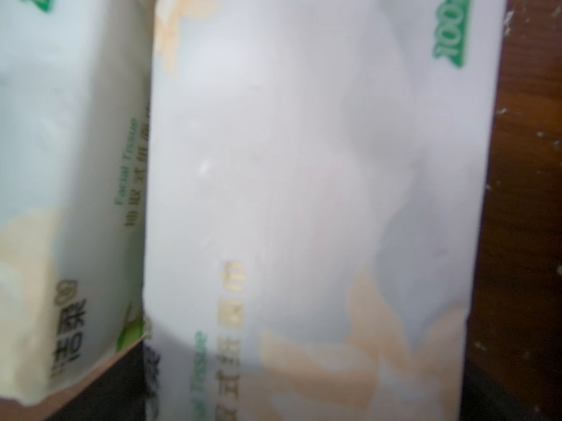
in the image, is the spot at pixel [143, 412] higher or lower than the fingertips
Lower
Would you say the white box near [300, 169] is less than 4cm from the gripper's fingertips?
No
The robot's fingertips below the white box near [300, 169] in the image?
Yes
